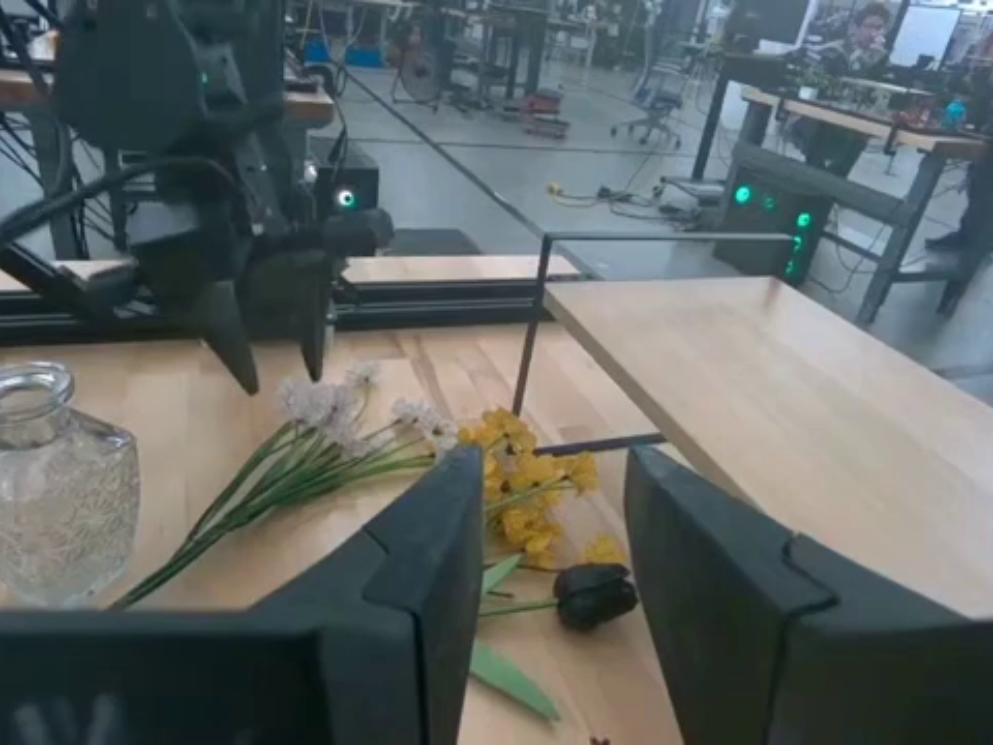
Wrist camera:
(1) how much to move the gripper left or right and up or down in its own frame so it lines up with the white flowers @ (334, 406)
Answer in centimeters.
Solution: Move 12.9 cm to the left and 14.6 cm down.
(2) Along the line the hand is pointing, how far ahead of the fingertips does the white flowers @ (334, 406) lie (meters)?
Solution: The white flowers @ (334, 406): 0.361 m.
